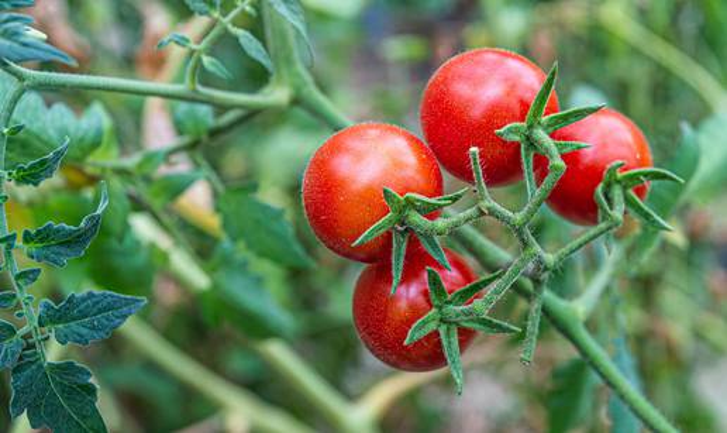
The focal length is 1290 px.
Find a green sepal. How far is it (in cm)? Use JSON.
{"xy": [452, 353], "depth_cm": 26.4}
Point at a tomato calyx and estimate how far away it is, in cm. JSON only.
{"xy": [452, 323], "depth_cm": 26.8}
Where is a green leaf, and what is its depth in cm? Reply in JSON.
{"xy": [88, 315], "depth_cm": 25.8}
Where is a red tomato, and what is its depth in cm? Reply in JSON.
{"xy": [364, 184], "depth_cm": 27.0}
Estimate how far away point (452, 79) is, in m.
0.295
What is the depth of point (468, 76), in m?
0.294
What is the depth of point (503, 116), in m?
0.288
